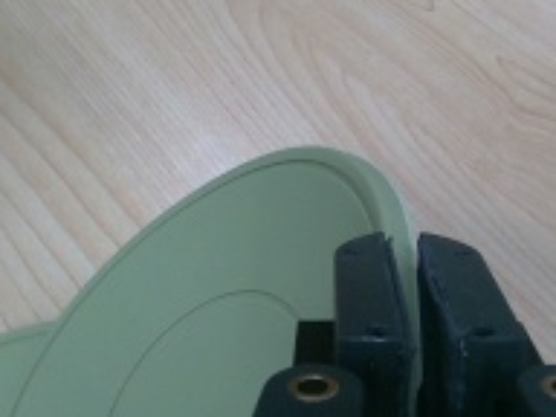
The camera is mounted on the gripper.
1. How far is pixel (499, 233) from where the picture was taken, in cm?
Approximately 21.2 centimeters.
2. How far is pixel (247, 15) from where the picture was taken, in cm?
Approximately 28.4 centimeters.
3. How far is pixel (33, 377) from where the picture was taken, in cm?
Approximately 21.2 centimeters.
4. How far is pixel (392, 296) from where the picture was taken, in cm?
Approximately 8.5 centimeters.
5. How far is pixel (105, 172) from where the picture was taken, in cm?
Approximately 25.4 centimeters.
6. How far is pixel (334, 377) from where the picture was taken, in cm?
Approximately 7.2 centimeters.
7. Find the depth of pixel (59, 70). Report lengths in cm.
28.6 centimeters.
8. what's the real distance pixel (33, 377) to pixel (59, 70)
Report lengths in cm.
~13.7 centimeters
